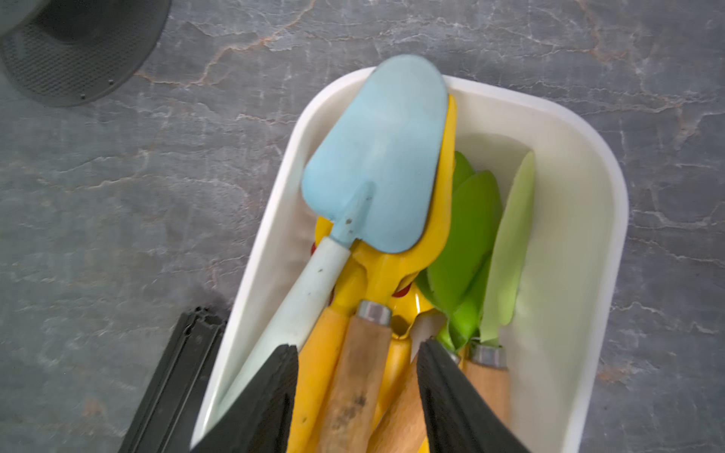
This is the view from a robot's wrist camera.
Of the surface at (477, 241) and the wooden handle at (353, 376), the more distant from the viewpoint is the surface at (477, 241).
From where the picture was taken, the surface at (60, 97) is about 238 millimeters away.
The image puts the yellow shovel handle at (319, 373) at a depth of 123 millimeters.
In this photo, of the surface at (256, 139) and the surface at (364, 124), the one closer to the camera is the surface at (364, 124).
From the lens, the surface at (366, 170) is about 141 millimeters away.
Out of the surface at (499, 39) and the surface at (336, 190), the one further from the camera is the surface at (499, 39).
